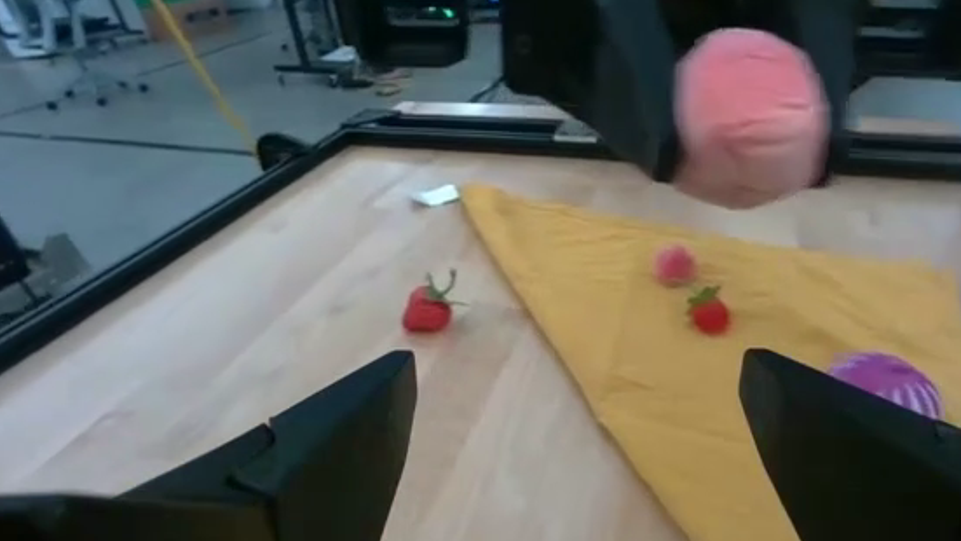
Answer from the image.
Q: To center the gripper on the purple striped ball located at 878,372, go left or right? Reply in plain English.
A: From the hand's current position, the purple striped ball located at 878,372 is to the right.
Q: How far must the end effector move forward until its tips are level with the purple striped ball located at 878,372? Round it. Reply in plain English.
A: Along where the gripper points, the separation between its tips and the purple striped ball located at 878,372 is 6 inches.
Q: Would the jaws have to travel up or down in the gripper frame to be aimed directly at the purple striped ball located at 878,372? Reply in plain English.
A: To aim directly at the purple striped ball located at 878,372, the end effector must shift, in its own frame, down.
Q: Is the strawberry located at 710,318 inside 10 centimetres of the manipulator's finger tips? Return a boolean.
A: false
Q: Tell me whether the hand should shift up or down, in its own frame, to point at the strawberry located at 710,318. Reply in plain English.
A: In the gripper's frame, pointing straight at the strawberry located at 710,318 requires the gripper to move down.
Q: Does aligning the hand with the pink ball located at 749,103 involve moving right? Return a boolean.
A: true
